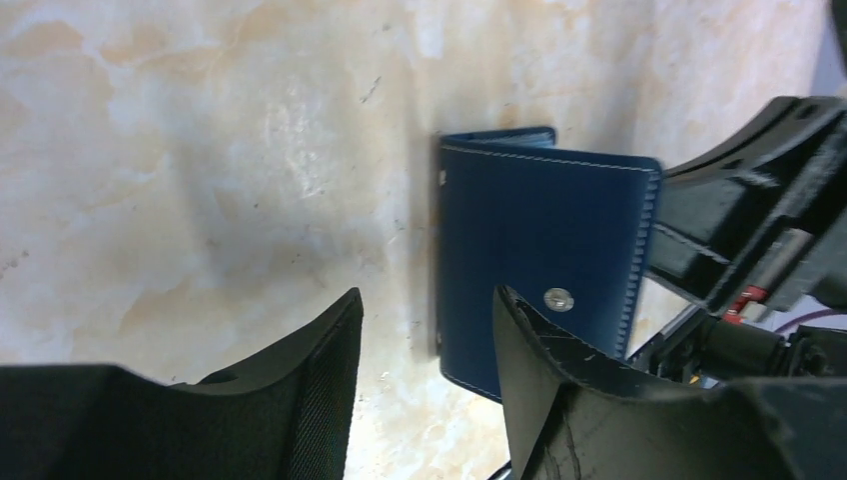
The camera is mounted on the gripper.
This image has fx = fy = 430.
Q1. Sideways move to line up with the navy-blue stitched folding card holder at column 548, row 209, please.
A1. 0.040 meters to the right.

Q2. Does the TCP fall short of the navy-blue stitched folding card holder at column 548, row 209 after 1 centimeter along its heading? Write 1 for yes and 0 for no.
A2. 1

